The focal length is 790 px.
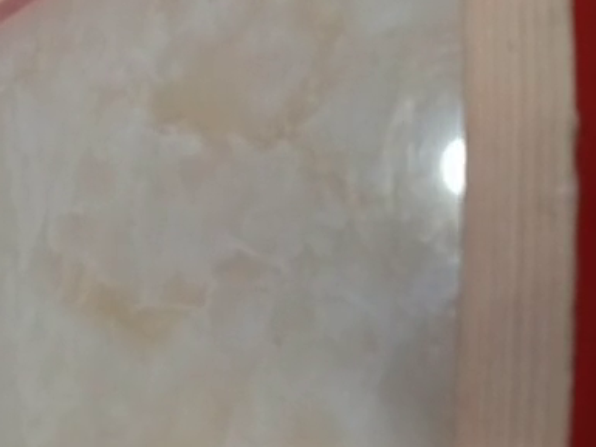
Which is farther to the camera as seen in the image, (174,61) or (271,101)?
(174,61)

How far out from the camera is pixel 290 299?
14.7cm

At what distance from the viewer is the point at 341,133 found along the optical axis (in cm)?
14.3

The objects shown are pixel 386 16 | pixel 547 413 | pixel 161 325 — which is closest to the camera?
pixel 547 413

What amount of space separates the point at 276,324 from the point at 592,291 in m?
0.066

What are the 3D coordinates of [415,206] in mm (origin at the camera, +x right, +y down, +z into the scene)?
(19, -3, 129)

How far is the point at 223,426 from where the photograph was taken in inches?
6.11

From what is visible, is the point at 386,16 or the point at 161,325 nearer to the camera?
the point at 386,16

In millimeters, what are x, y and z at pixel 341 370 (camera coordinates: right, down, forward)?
(8, 25, 136)

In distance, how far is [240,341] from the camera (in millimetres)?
155

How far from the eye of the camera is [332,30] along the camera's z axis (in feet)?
0.487

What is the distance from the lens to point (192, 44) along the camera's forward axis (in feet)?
0.590

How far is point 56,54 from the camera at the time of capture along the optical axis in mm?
229

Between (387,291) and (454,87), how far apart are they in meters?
0.035

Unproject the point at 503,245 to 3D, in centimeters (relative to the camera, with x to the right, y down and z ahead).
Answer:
(2.8, 0.3, 10.7)

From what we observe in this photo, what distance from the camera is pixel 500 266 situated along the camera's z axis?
0.351ft

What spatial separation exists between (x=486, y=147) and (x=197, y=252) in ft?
0.250

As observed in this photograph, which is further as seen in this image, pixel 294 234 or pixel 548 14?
pixel 294 234

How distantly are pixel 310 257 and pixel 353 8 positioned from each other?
0.154ft

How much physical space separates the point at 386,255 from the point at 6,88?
0.563 feet

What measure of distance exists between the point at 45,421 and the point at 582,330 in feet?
0.517

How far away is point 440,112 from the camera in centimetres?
12.8

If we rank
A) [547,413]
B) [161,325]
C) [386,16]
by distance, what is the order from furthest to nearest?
[161,325] → [386,16] → [547,413]
